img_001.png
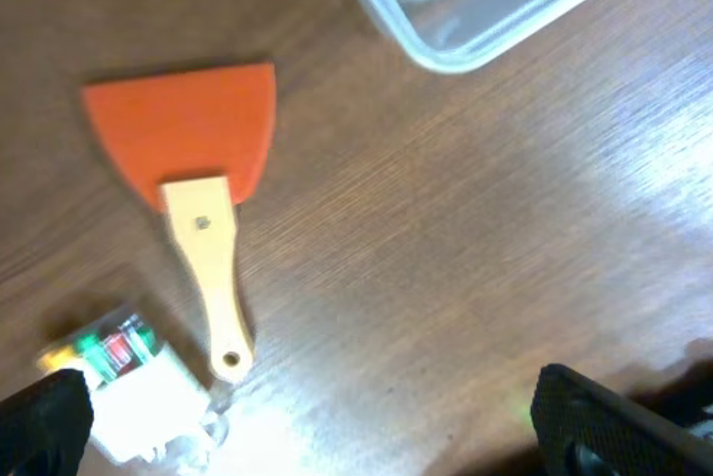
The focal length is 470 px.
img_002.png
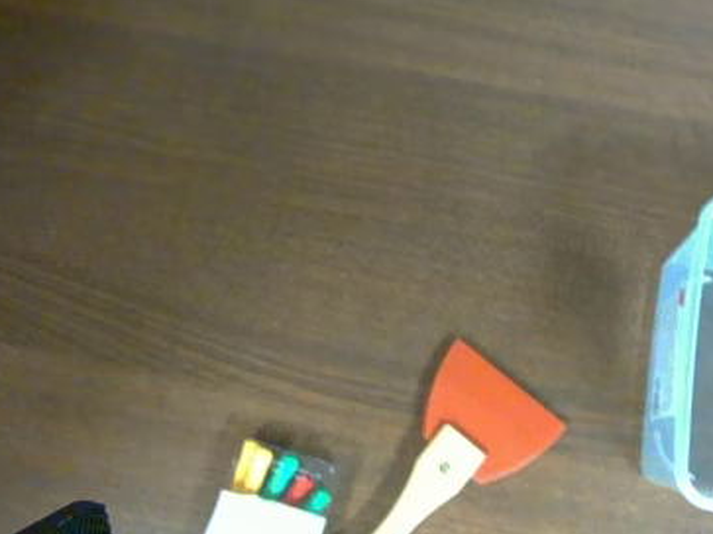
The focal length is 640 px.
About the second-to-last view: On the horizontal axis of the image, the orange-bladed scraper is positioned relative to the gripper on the left.
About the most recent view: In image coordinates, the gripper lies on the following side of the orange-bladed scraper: left.
